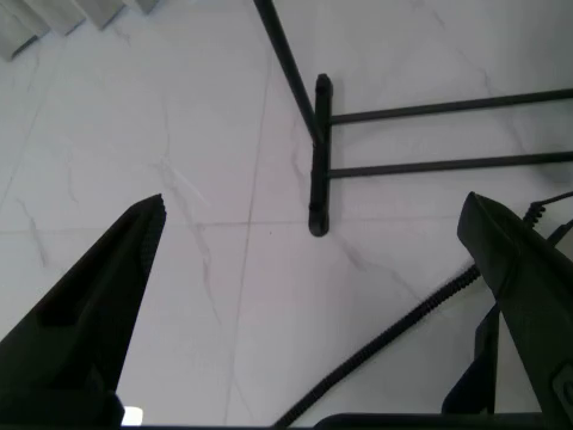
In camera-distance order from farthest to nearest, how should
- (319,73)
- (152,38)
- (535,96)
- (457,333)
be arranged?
(152,38)
(319,73)
(535,96)
(457,333)

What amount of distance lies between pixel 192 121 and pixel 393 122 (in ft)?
1.687

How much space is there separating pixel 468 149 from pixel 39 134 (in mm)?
1195

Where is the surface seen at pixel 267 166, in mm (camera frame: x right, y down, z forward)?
(-43, -112, 912)

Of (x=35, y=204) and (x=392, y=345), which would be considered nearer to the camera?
(x=392, y=345)

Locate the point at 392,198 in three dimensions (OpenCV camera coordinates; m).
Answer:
(0.216, -0.032, 0.799)

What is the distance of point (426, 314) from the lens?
0.697 m

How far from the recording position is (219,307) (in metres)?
0.808

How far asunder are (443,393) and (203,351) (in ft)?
1.472

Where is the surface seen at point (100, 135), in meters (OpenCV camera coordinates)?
(-0.530, -0.226, 1.100)

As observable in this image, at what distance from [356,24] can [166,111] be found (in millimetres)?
558

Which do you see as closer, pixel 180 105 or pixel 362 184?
pixel 362 184

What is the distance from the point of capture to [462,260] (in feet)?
2.335

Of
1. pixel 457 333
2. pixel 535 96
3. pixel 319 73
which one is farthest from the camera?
pixel 319 73

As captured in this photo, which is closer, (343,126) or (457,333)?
(457,333)

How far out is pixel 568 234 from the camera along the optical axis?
44.4 cm

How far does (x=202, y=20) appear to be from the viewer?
118.1 cm

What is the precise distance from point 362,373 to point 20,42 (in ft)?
5.078

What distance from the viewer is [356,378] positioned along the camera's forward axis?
689 mm

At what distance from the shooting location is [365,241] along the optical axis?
0.779 meters

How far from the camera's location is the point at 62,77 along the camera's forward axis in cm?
125.5

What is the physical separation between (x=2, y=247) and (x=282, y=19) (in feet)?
3.238

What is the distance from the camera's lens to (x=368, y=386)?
678 millimetres
